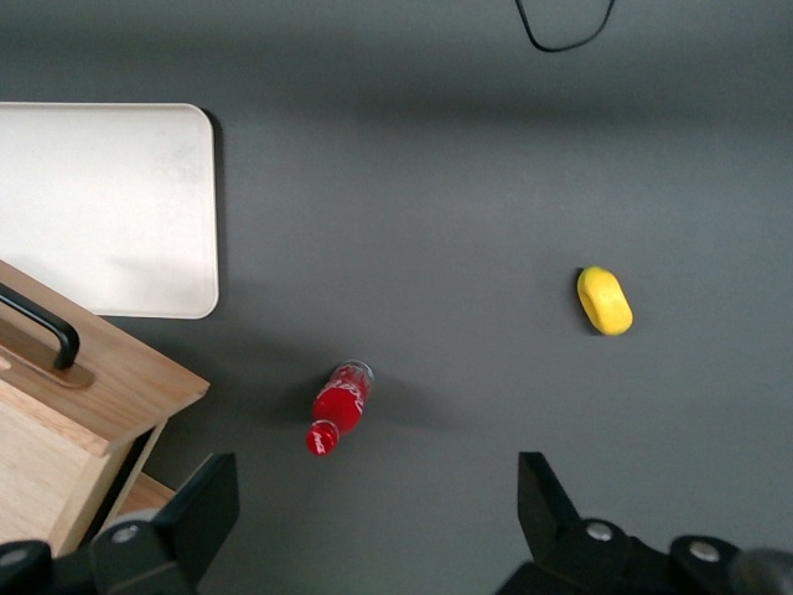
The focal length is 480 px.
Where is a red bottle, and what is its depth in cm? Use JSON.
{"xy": [337, 412], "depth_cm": 48.9}
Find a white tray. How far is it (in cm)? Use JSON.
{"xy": [108, 182], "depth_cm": 60.9}
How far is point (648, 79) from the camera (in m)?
0.551
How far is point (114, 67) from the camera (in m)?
0.586
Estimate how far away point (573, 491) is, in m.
0.634
